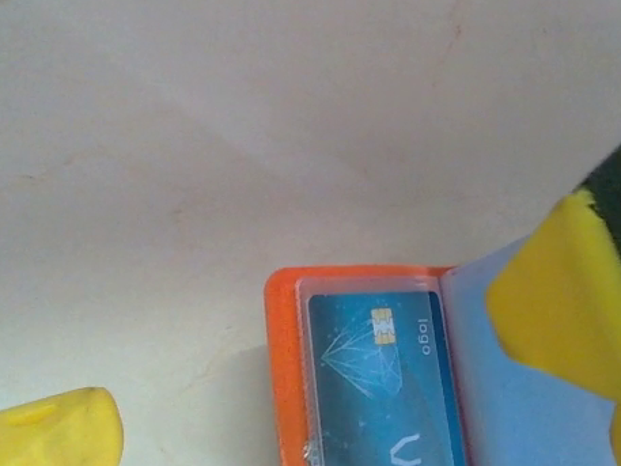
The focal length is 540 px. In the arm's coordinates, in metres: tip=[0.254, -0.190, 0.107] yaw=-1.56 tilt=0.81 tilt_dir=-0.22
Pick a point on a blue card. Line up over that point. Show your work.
Blue card: pixel (390, 453)
Spot straight below the gripper: (317, 409)
Gap right in the image ≈ 0.023 m
Gap up in the image ≈ -0.012 m
Image right, in the arm's axes = (cos(yaw), sin(yaw)) = (cos(-1.56), sin(-1.56)) = (0.011, -1.000)
Image up, in the arm's axes = (-sin(yaw), cos(yaw)) = (1.000, 0.011)
Move = gap right · image right + gap up · image up = 0.023 · (0.011, -1.000) + (-0.012) · (1.000, 0.011) = (-0.012, -0.023) m
Target = tip + move = (0.254, -0.190) + (-0.012, -0.023) = (0.242, -0.213) m
Length of the move = √((-0.012)² + (-0.023)²) = 0.026 m
Lined up before the move (within 0.02 m)? 0.026 ≥ 0.02, so no
